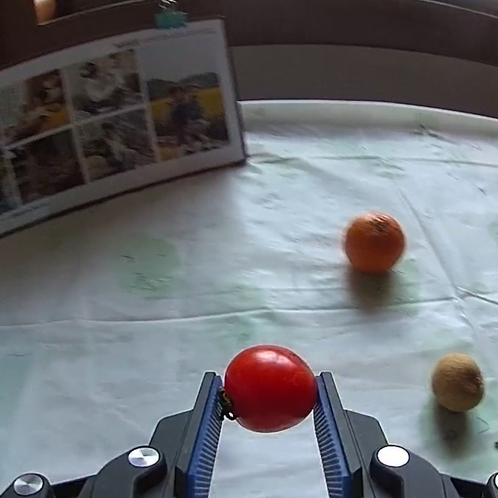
Would the test x < width / 2 evaluate to true for the pale yellow fruit located at 459,388?
(1) yes (2) no
2
Pulled directly away from the camera, would the red tomato located at 270,388 lead the way ahead of the pale yellow fruit located at 459,388?
(1) yes (2) no
2
Starting at the red tomato located at 270,388 in the picture, which direction, left or right, leads horizontally to the pale yellow fruit located at 459,388?
(1) left (2) right
2
